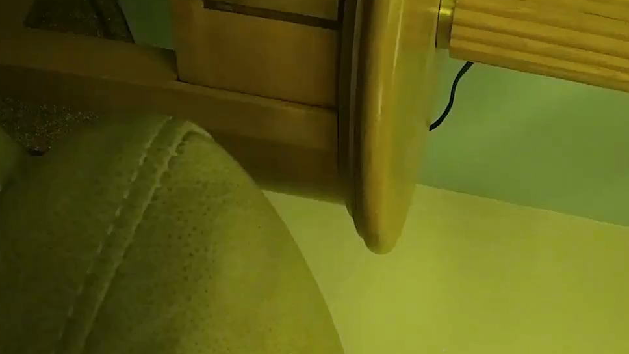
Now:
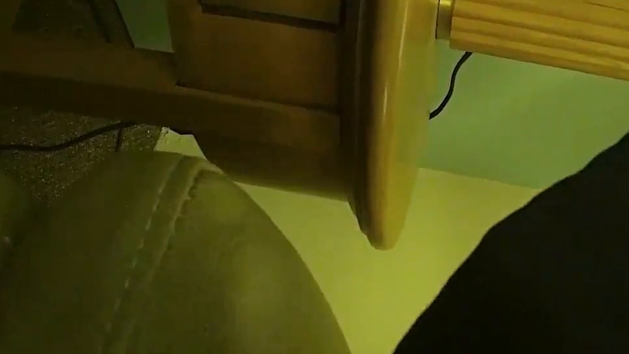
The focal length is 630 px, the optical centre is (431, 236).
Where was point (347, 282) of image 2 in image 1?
[346, 286]
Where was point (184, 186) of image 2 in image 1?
[172, 142]
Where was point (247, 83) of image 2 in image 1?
[246, 79]
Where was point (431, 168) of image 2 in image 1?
[431, 186]
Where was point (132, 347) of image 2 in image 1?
[111, 290]
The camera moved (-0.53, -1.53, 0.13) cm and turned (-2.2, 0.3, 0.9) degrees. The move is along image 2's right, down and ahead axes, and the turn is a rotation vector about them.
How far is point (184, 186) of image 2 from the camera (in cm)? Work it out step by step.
Match in image 1: (172, 142)
Lens distortion: small
Corrected for the turn = (172, 142) rotated by (2.2, -0.3, -0.9) degrees = (165, 121)
Shift in y = 121 - 186 = -65 px
Pixels from centre = 121 - 236 = -115 px
Depth = (focal length * move down - pixels from centre * move ahead) / shift = (630 * (-1.53) - (-115) * 0.13) / (-65) = (-963.9 - (-14.95)) / (-65) = -948.95 / (-65) = 14.6 cm
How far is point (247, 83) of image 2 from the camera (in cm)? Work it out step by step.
Match in image 1: (246, 79)
Lens distortion: small
Corrected for the turn = (246, 79) rotated by (2.2, -0.3, -0.9) degrees = (238, 56)
Shift in y = 56 - 83 = -27 px
Pixels from centre = 56 - 236 = -180 px
Depth = (focal length * move down - pixels from centre * move ahead) / shift = (630 * (-1.53) - (-180) * 0.13) / (-27) = (-963.9 - (-23.4)) / (-27) = -940.5 / (-27) = 34.8 cm
